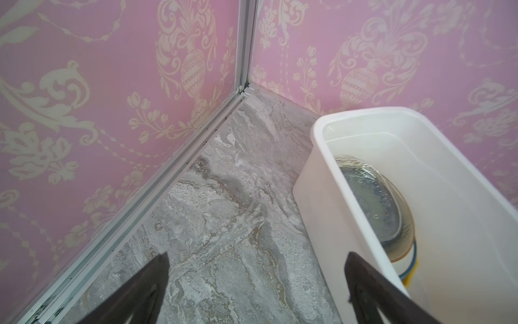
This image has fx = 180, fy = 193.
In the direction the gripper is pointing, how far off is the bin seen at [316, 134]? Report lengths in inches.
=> 7.1in along the approach axis.
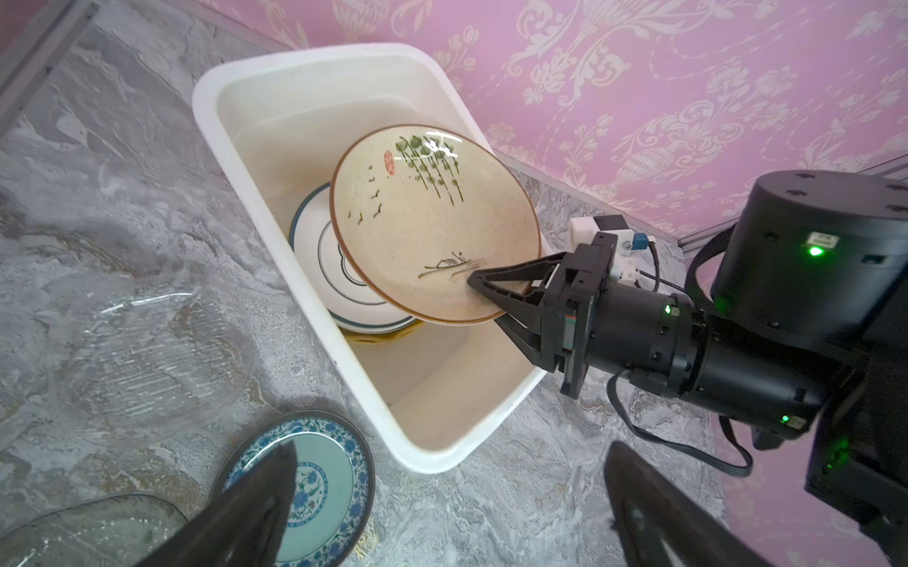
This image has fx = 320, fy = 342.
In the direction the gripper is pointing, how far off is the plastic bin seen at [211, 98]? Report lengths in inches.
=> 7.8in along the approach axis.
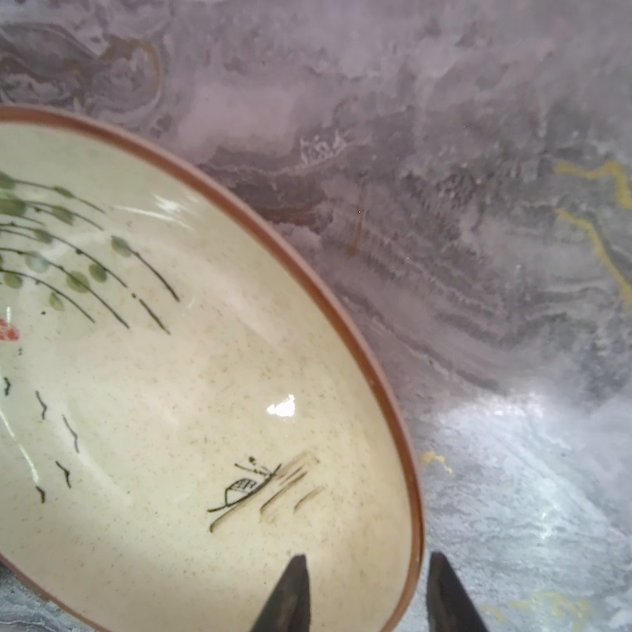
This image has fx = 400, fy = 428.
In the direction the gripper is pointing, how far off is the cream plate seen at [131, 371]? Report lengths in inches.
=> 2.3in along the approach axis.
